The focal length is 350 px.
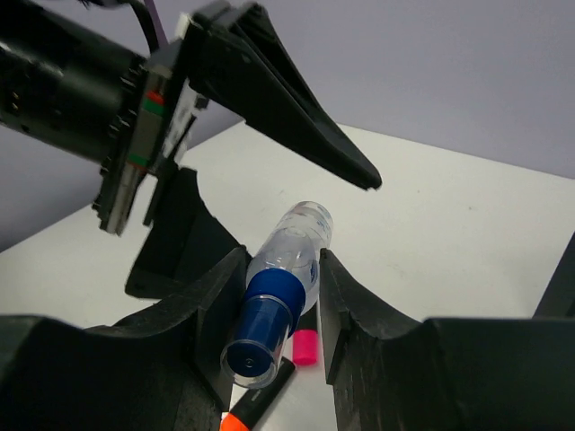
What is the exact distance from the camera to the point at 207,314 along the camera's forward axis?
85 mm

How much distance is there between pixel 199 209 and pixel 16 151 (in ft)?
1.875

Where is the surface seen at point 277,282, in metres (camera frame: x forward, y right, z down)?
(0.124, -0.006, 0.024)

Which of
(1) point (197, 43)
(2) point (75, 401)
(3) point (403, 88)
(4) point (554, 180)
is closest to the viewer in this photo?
(2) point (75, 401)

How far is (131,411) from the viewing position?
55 millimetres

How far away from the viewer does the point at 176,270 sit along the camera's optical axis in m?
0.175

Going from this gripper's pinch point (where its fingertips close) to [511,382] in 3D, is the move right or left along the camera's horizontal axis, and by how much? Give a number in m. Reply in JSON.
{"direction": "right", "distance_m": 0.025}

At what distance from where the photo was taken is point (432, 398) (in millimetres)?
34

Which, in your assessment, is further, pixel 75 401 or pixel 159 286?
pixel 159 286

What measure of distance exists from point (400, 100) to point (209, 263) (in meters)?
0.589

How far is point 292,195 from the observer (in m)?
0.599

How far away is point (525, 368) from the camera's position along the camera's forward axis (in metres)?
0.031

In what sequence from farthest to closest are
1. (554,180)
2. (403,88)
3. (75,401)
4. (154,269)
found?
1. (403,88)
2. (554,180)
3. (154,269)
4. (75,401)

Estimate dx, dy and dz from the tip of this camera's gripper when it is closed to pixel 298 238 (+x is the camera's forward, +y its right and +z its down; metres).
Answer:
(0.007, 0.007, -0.008)

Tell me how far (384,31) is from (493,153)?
283 mm

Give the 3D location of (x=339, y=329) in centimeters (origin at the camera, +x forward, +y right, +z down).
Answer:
(7.7, 1.0, 2.5)

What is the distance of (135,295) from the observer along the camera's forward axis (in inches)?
6.89

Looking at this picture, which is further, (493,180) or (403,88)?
(403,88)

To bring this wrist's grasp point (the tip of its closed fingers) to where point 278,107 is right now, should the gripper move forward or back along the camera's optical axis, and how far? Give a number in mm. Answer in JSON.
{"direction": "back", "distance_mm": 27}

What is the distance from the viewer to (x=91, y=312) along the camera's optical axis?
452 millimetres

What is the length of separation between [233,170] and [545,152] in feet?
1.759

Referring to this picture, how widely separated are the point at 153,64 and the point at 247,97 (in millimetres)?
36

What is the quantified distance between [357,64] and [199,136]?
16.05 inches

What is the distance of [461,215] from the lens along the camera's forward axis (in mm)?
508

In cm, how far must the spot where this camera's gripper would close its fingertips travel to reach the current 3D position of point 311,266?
1.4

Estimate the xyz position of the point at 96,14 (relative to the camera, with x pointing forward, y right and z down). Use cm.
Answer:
(61.9, -35.4, -35.3)
